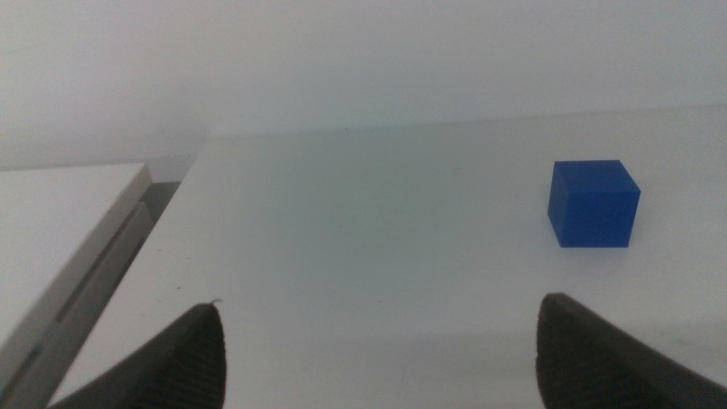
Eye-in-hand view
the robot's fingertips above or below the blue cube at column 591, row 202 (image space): below
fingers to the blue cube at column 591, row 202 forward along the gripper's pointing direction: 25.7 cm
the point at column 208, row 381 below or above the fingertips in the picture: below
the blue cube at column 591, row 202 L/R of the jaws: right
